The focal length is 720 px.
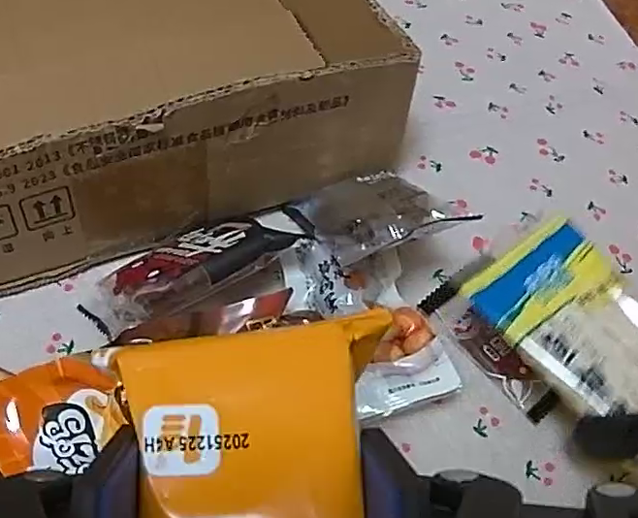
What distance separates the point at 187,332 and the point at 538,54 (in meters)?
0.308

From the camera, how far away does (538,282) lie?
27.5cm

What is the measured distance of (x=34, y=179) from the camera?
25.1 centimetres

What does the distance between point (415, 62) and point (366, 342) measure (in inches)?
6.74

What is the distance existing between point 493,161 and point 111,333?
0.703 ft

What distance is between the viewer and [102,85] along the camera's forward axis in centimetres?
36.0

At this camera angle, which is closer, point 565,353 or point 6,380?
point 6,380

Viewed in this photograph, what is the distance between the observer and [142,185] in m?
0.279

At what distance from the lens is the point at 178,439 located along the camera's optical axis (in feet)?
0.449

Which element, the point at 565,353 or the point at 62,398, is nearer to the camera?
the point at 62,398

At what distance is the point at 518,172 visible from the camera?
0.372 meters

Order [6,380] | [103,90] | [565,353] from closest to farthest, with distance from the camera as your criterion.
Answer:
[6,380], [565,353], [103,90]

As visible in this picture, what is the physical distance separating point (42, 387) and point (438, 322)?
165 millimetres

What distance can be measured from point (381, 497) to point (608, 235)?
0.275 metres

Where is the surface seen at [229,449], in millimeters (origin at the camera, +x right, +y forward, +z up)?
(-17, 137, -37)

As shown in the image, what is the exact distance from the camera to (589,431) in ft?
0.791

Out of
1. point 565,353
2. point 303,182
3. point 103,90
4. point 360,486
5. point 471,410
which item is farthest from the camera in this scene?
point 103,90

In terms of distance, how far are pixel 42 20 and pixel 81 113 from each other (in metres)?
0.098

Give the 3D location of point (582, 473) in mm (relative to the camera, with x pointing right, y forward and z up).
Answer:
(108, 270, -86)

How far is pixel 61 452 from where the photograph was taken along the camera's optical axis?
0.752 ft

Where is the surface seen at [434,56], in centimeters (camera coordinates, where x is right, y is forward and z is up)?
(7.2, 42.6, 12.3)

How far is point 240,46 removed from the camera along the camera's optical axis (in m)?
0.390
